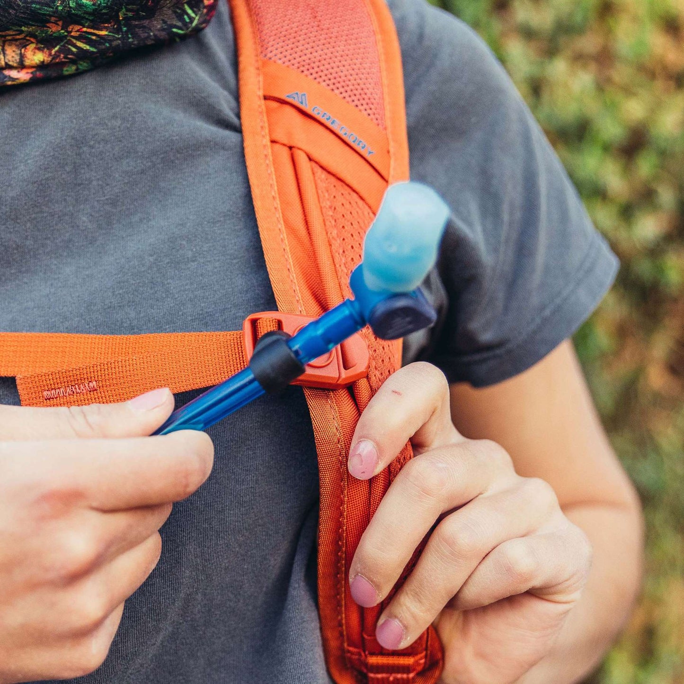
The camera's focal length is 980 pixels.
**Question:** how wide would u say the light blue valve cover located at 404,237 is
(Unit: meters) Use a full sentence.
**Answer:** The real width of the light blue valve cover located at 404,237 is roughly 0.021 meters.

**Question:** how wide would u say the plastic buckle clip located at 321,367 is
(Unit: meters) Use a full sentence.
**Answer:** The real width of the plastic buckle clip located at 321,367 is roughly 0.026 meters.

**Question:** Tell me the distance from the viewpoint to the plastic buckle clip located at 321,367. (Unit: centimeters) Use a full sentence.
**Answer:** In this image, the depth of the plastic buckle clip located at 321,367 is roughly 38.1 centimeters.

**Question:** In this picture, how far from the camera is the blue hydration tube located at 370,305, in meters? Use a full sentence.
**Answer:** From the viewpoint of this photo, the blue hydration tube located at 370,305 is 0.319 meters away.

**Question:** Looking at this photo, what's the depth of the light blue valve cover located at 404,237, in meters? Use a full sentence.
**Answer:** The light blue valve cover located at 404,237 appears at a camera distance of 0.292 meters.

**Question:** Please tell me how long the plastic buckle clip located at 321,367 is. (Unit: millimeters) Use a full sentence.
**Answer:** Measured end to end, the plastic buckle clip located at 321,367 is approximately 52 millimeters.

